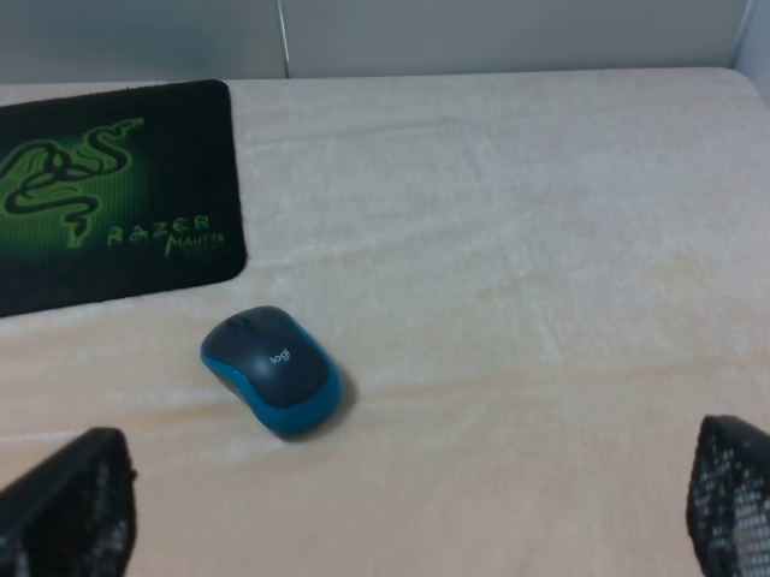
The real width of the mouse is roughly 0.052 meters.
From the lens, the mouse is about 0.402 meters away.
